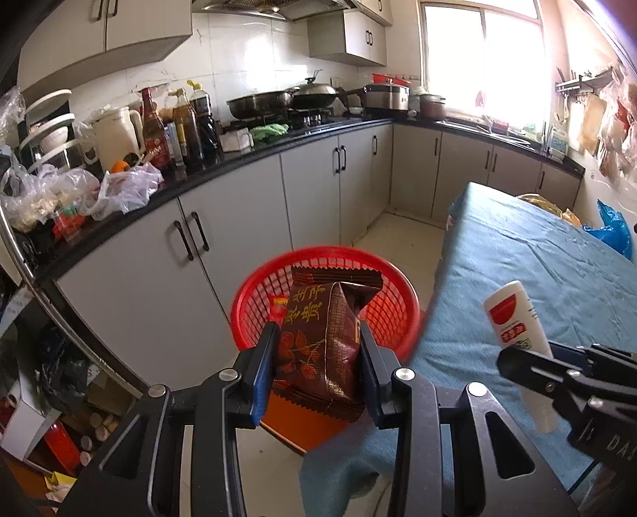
What's the depth of point (241, 321) in this frame?
=> 0.257 meters
Where in the image can you see a brown snack packet?
=> (324, 346)
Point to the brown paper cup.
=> No brown paper cup in view
black counter visible? (yes/no)
=> Yes
Can you estimate how far point (256, 115) is from point (133, 255)?
=> 0.755 meters
